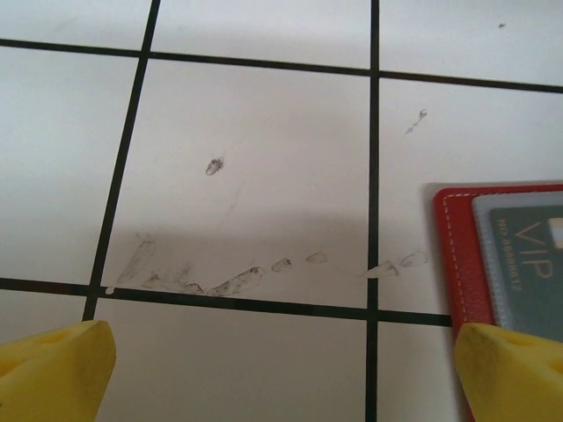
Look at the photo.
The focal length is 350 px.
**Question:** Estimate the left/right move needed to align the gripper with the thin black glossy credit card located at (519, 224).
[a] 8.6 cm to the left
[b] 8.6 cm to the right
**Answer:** [b]

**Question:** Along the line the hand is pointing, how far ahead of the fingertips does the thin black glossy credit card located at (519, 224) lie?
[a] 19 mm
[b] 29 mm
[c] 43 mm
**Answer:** [c]

